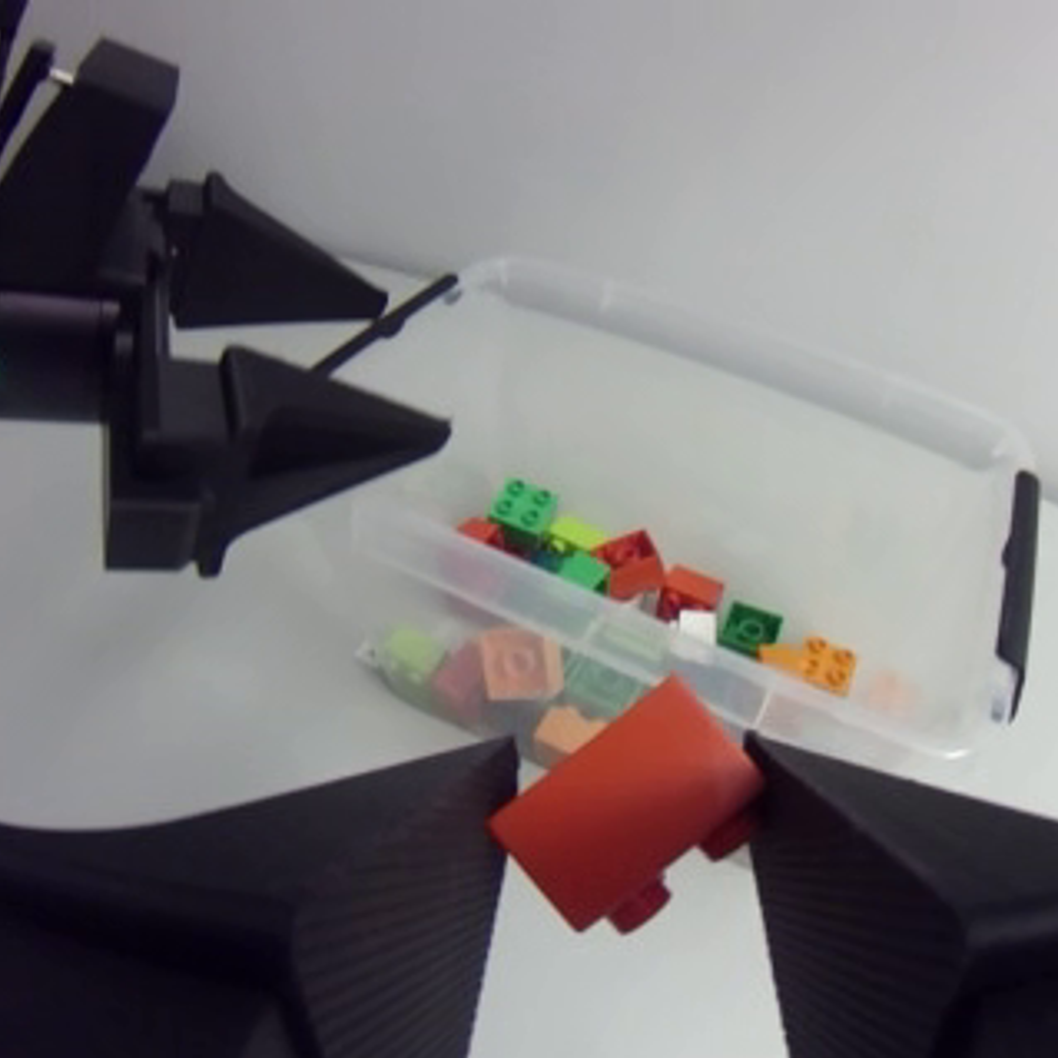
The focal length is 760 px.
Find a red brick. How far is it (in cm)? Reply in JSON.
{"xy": [608, 834], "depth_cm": 9.4}
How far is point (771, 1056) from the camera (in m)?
0.275
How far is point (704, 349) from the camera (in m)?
0.343
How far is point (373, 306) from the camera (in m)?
0.250
